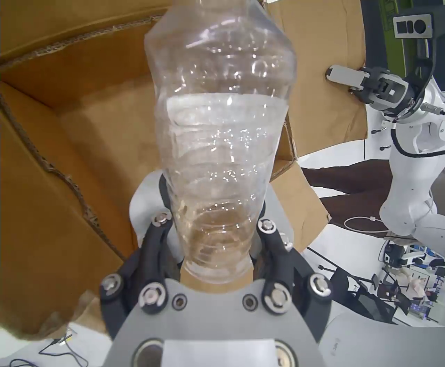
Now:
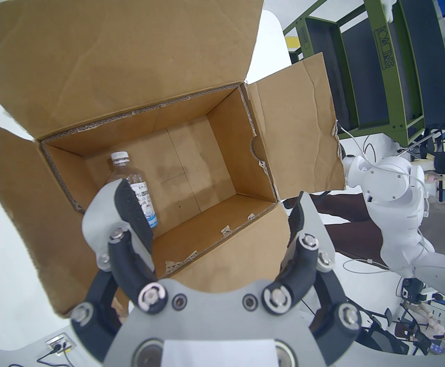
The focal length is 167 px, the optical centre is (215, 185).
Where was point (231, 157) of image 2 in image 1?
hidden
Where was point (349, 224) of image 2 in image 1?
[343, 195]
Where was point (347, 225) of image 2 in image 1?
[341, 196]
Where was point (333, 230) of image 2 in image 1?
[328, 202]
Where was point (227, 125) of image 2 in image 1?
hidden
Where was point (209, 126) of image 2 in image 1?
hidden
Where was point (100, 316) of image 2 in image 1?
on the gripper
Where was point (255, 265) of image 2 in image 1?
hidden
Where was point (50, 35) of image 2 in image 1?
out of view
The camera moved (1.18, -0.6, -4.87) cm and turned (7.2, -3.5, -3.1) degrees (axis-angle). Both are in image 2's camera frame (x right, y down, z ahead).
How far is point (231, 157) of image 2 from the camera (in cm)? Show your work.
In image 1: hidden, so can't triangulate
Depth ≈ 40.3 cm
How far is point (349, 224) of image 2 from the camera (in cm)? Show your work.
In image 1: (343, 195)
Lens distortion: too large to triangulate
Depth ≈ 80.0 cm
